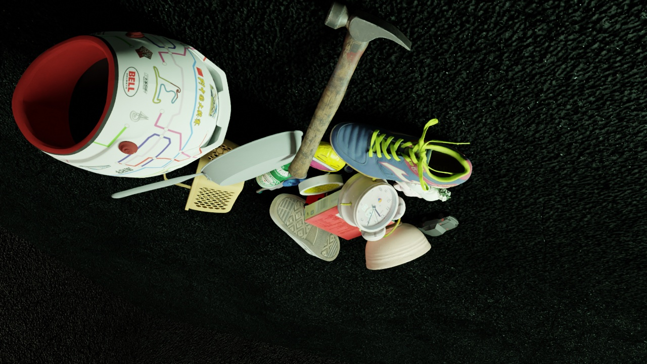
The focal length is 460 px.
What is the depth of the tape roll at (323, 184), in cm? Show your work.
Edges: (299, 189), (342, 179)
Real size parallel to the image plane ≈ 9.4 cm
Size in the image = √((342 − 299)² + (189 − 179)²) = 44 px
Depth = focal length × real size / size in the image = 460 × 9.4 / 44 = 98.3 cm
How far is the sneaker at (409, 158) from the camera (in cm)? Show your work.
Edges: (333, 148), (466, 143)
Real size parallel to the image plane ≈ 22.2 cm
Size in the image = √((466 − 333)² + (148 − 143)²) = 133 px
Depth = focal length × real size / size in the image = 460 × 22.2 / 133 = 76.8 cm
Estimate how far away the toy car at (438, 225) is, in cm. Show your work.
Edges: (423, 232), (455, 217)
Real size parallel to the image plane ≈ 7.8 cm
Size in the image = √((455 − 423)² + (232 − 217)²) = 35 px
Depth = focal length × real size / size in the image = 460 × 7.8 / 35 = 102.5 cm
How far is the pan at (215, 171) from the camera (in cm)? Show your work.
Edges: (120, 198), (300, 130)
Real size parallel to the image plane ≈ 35.0 cm
Size in the image = √((300 − 120)² + (198 − 130)²) = 192 px
Depth = focal length × real size / size in the image = 460 × 35.0 / 192 = 83.9 cm
